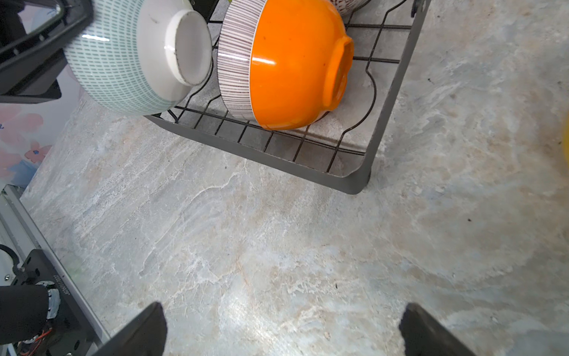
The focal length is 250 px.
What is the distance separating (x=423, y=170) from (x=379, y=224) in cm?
6.0

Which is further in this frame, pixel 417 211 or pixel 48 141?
pixel 48 141

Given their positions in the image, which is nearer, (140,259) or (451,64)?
(451,64)

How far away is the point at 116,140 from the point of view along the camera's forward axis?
41.2cm

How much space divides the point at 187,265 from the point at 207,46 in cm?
21.8

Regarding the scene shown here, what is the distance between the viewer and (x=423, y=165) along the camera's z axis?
223mm

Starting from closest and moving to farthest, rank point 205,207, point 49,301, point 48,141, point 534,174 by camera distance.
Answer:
point 534,174, point 205,207, point 49,301, point 48,141

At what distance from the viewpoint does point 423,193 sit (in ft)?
0.71

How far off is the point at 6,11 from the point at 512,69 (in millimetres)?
378

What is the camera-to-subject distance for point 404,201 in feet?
0.73

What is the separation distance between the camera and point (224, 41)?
202 millimetres

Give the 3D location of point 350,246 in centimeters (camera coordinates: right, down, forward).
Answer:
(6.0, 5.8, 22.9)

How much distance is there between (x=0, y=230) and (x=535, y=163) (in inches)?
30.73

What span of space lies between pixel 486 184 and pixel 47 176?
0.66 metres

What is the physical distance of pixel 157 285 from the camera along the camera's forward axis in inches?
11.77

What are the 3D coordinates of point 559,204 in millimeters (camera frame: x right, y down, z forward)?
(201, 18, 182)

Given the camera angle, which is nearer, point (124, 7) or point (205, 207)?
point (124, 7)

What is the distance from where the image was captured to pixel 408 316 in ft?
0.32

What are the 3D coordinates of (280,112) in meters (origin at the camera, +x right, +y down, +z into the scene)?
(-0.004, -0.051, 0.210)

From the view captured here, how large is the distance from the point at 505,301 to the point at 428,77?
0.609 ft

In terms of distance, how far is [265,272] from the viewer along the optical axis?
0.25 metres

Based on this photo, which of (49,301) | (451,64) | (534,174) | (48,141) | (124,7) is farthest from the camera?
(48,141)

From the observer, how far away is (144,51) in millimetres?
168
